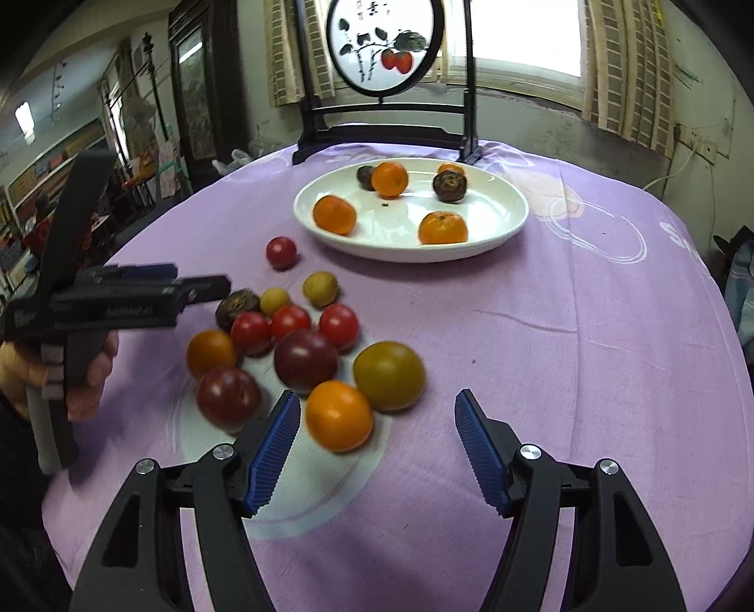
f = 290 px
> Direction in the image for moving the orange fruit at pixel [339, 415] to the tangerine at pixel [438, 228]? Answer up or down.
up
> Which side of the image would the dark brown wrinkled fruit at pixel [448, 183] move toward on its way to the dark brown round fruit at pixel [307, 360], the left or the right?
left
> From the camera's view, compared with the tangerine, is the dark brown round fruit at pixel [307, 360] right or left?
left
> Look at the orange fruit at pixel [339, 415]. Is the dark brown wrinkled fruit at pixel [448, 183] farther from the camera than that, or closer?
farther
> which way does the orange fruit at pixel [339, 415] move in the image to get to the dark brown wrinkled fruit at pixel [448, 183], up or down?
up
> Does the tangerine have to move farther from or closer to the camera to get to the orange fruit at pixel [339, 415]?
closer
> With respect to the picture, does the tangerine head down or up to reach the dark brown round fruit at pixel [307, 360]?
down
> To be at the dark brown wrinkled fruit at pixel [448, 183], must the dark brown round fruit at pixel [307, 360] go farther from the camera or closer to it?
farther
